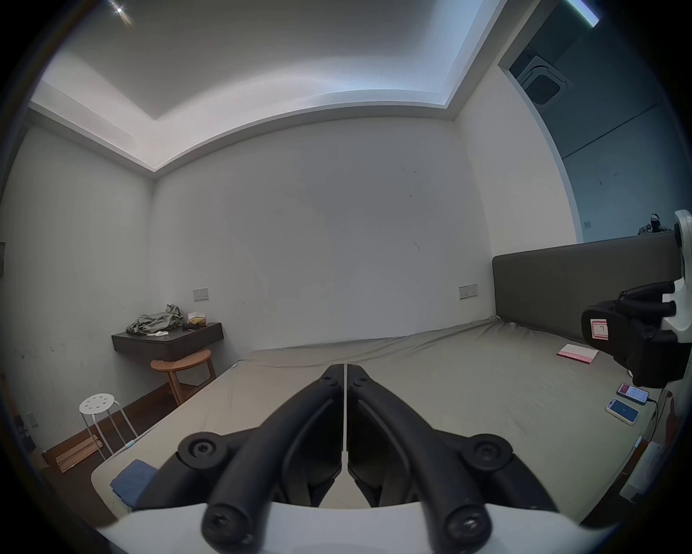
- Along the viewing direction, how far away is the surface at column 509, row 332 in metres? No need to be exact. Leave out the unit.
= 1.0
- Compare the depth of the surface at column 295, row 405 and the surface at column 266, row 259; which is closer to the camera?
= surface at column 295, row 405
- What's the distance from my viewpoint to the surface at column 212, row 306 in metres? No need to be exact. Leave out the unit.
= 1.5
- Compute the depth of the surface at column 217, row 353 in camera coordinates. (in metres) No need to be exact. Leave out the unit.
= 1.5
